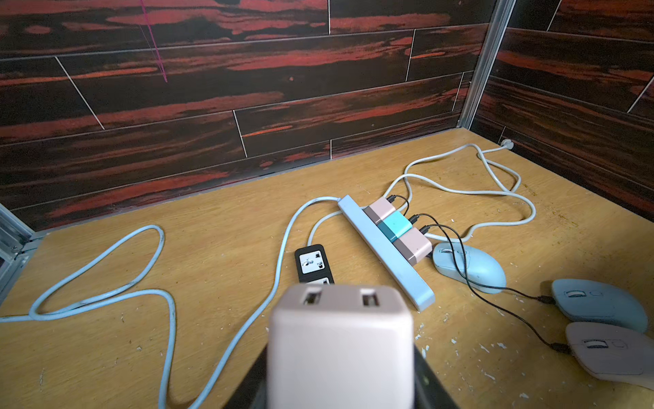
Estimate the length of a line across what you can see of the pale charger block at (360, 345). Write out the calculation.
Physical size ≈ 4.1 cm
Endpoints: (268, 345), (414, 345)
Size in the image = 414 − 268 = 146 px
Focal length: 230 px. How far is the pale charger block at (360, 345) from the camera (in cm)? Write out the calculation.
Depth = focal length × physical size ÷ size in the image = 230 × 4.1 ÷ 146 = 6.5 cm
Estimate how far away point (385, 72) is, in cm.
58.7
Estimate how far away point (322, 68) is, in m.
0.513
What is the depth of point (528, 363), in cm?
28.2
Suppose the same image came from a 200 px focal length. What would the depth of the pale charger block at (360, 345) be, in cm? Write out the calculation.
Depth = focal length × physical size ÷ size in the image = 200 × 4.1 ÷ 146 = 5.6 cm
